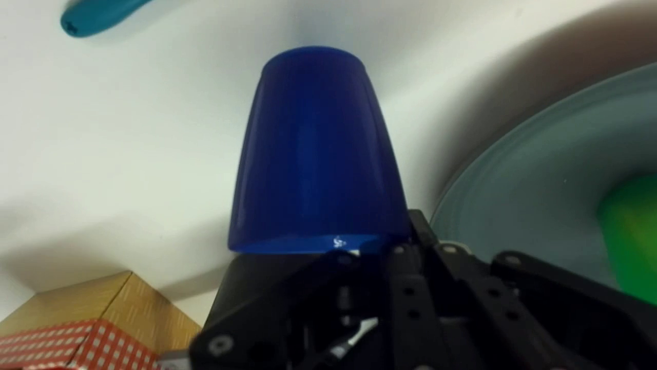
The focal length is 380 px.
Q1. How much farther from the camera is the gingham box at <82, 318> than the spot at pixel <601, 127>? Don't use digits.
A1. Ten centimetres.

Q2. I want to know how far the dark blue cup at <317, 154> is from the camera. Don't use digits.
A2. Fourteen centimetres.

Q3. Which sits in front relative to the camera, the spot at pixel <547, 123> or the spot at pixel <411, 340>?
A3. The spot at pixel <411, 340>.

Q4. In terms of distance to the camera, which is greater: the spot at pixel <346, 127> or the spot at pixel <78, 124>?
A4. The spot at pixel <78, 124>.

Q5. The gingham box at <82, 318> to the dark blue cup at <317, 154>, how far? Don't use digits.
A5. Thirty centimetres.

